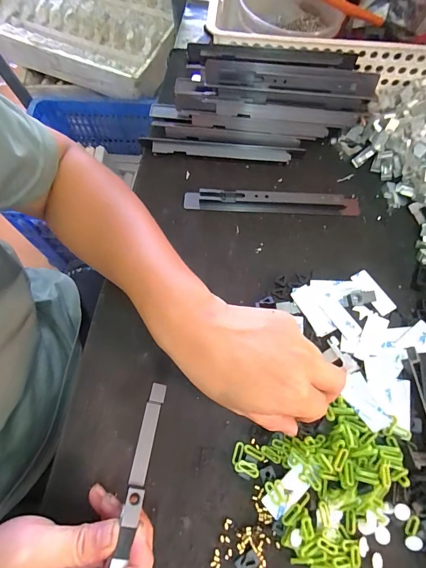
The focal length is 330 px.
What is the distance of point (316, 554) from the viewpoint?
10.49 inches

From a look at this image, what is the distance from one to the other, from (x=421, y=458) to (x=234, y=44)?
484 millimetres

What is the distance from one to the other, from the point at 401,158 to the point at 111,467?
45.8 centimetres

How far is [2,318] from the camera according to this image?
1.068ft

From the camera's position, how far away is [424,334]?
1.074 ft

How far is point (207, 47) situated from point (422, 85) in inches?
11.23

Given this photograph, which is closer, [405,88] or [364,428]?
[364,428]

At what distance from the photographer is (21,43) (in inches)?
31.02

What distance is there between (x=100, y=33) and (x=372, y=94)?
2.447 feet

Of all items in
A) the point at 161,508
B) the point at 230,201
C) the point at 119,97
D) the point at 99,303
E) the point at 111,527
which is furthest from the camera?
the point at 119,97

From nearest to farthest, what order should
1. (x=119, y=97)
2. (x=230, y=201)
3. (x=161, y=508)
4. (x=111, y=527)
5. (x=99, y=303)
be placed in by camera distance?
(x=111, y=527)
(x=161, y=508)
(x=99, y=303)
(x=230, y=201)
(x=119, y=97)

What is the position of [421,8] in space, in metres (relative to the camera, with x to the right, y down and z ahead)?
(0.275, -0.365, 0.440)

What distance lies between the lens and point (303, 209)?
1.306ft

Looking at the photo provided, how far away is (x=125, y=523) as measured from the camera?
23.5 cm

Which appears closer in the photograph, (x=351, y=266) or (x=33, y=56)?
(x=351, y=266)

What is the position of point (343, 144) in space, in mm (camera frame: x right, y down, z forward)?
(169, -182, 432)

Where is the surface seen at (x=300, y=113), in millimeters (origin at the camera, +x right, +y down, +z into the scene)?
(110, -214, 418)

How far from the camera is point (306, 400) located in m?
0.23

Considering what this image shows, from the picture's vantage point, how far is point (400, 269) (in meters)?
0.38

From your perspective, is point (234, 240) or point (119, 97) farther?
point (119, 97)

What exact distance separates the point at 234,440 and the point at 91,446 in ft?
0.43

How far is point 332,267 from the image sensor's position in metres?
0.37

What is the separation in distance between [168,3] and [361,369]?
1007 millimetres
